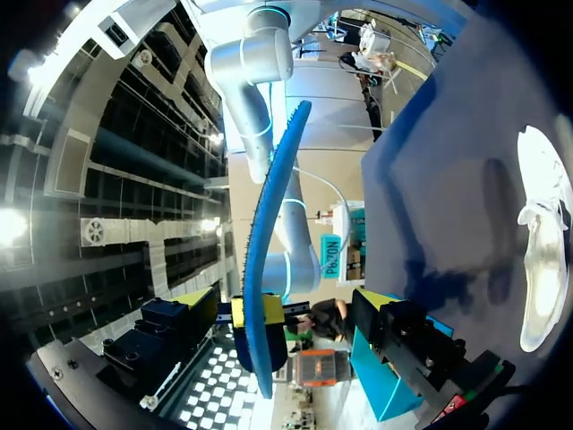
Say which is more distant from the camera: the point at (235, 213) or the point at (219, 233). The point at (219, 233), it's more distant.
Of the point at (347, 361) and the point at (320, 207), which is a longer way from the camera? The point at (347, 361) is further away.
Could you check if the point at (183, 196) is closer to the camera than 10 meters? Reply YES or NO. YES
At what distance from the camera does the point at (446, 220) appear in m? Depth: 0.34 meters.
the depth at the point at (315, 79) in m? The point at (315, 79) sits about 2.04 meters away.
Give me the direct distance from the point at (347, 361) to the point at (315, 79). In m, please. approx 4.82 meters
